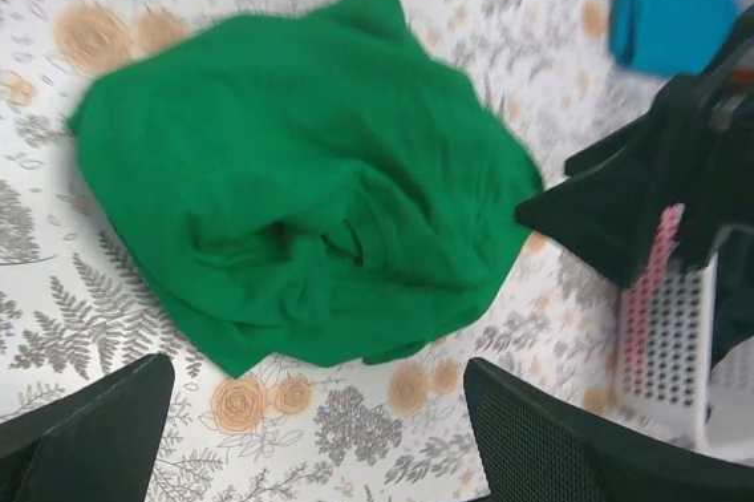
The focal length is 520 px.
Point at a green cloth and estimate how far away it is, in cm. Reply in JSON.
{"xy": [309, 185], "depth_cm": 29.5}
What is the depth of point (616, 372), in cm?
57.0
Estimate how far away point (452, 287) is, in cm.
41.8
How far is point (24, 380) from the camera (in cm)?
28.6
